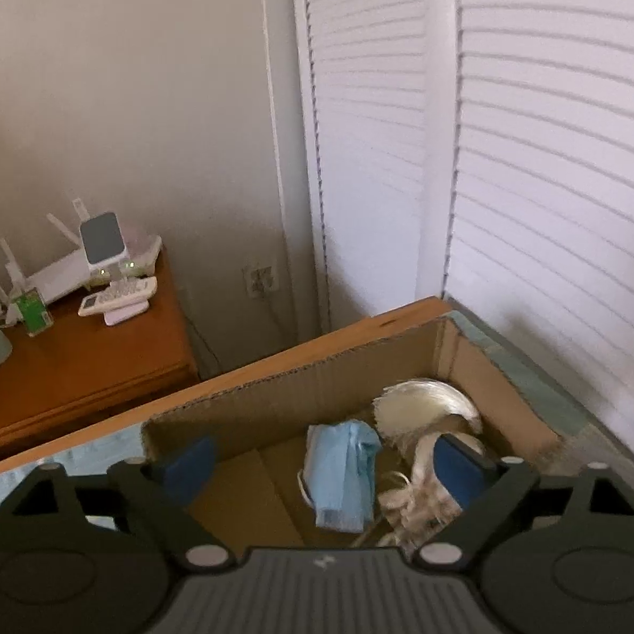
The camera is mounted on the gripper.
Input: From what you can see, is the folded blue face mask located at column 342, row 474 narrow enough to fit between fingers opened to 0.026m? True or false?
Output: false
Input: quick depth q: does the wooden nightstand located at column 63, row 370 need to go farther from the cam or closer to the cam to get to the open cardboard box located at column 276, row 394?
Output: closer
Input: Assuming the wooden nightstand located at column 63, row 370 stays put, should the folded blue face mask located at column 342, row 474 be carried down or up in the picture to reach it?
Output: up
Input: Taking the wooden nightstand located at column 63, row 370 as the reference point, is the open cardboard box located at column 276, row 394 to the right or to the left in the picture?
Output: right
Input: Moving the folded blue face mask located at column 342, row 474 toward the wooden nightstand located at column 63, row 370: is that a move to the left or to the right in this view?
Output: left
Input: Benchmarked against the folded blue face mask located at column 342, row 474, is the wooden nightstand located at column 63, row 370 farther or closer from the viewer's standpoint?
Output: farther
